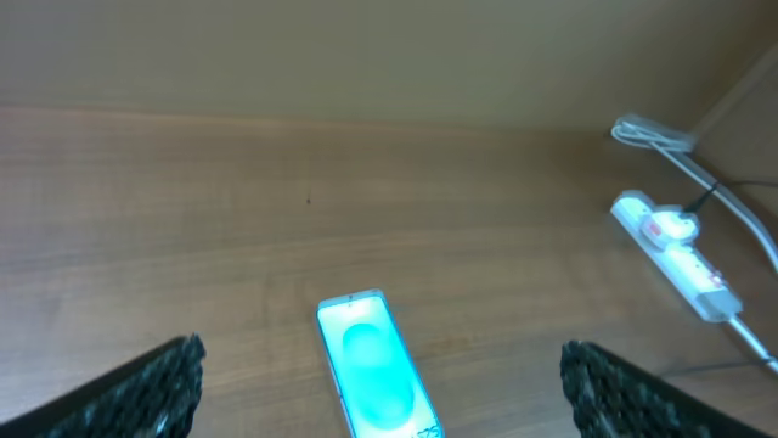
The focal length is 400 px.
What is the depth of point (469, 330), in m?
0.401
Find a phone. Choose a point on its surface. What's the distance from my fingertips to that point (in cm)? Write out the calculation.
Where the fingertips would meet: pixel (386, 359), depth ≈ 9.5 cm
Phone: pixel (384, 399), depth ≈ 32.5 cm
Ahead = object depth - fingertip depth = 32.5 - 9.5 = 23.0 cm
Right of the fingertips ≈ -0.4 cm
Down from the fingertips ≈ 11.5 cm
Straight-line distance = sqrt(ahead^2 + right^2 + down^2) = sqrt(23.0^2 + (-0.4)^2 + 11.5^2) = 25.7 cm
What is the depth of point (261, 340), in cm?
34.1
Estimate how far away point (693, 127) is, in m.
0.872
